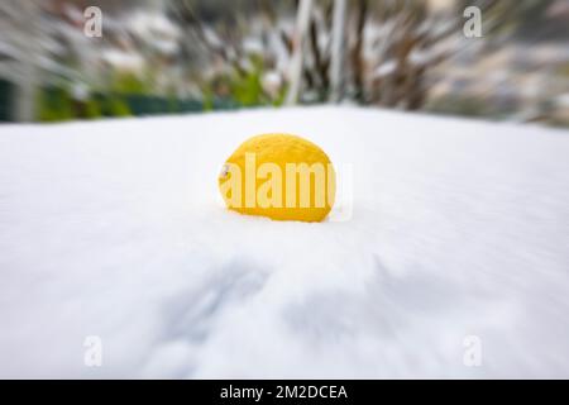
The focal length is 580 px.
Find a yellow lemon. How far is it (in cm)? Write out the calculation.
Position in the image: (278, 179)
Endpoints: (221, 172), (335, 185)
Span in pixels = √((335 − 221)² + (185 − 172)²) = 115 px
True span ≈ 8.0 cm
Distance from the camera = focal length × true span ÷ span in pixels = 580 × 8.0 ÷ 115 = 40.3 cm
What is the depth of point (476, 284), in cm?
32.4
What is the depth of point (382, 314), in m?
0.295
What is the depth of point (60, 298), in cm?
29.1
